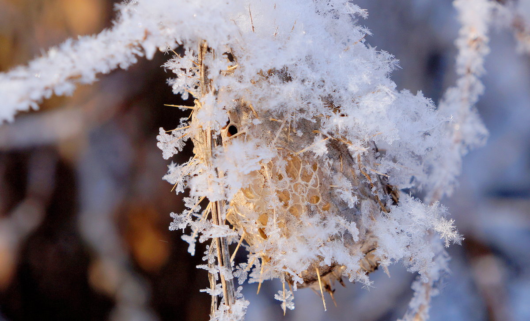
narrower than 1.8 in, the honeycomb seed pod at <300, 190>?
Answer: yes
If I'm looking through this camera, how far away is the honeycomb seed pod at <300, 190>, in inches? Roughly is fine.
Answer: Relative to the camera, the honeycomb seed pod at <300, 190> sits at a depth of 2 in.
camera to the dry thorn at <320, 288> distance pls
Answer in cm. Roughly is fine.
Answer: The dry thorn at <320, 288> sits 6 cm from the camera.
